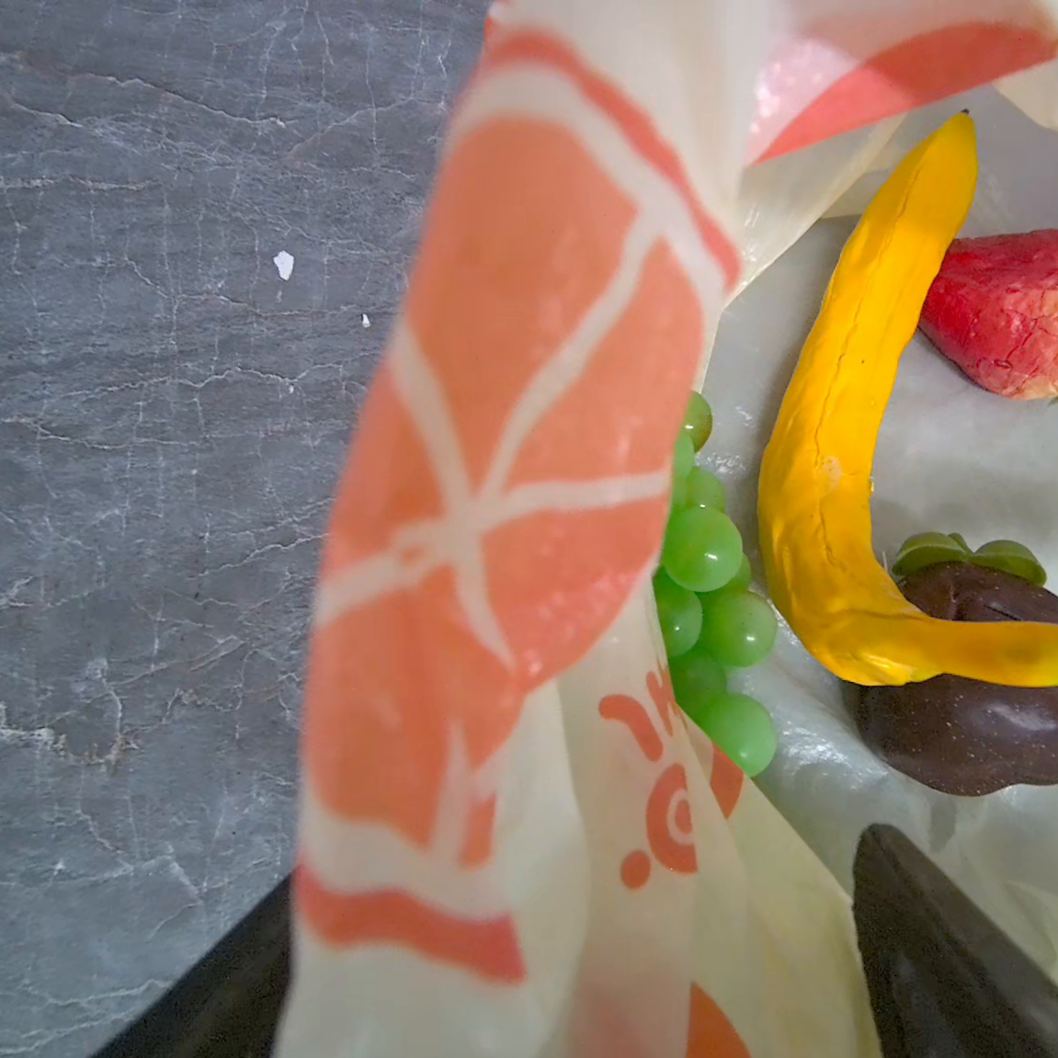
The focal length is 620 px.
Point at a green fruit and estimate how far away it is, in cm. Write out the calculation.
Location: (739, 626)
Opposite edges: (701, 625), (775, 632)
Apparent size = √((775 − 701)² + (632 − 625)²) = 74 px
Real size ≈ 1.9 cm
Depth = focal length × real size / apparent size = 620 × 1.9 / 74 = 15.9 cm
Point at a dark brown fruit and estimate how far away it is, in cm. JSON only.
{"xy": [972, 737], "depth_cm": 15.9}
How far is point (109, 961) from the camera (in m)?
0.15
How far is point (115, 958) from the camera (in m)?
0.15
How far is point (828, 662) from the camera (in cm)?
15.8
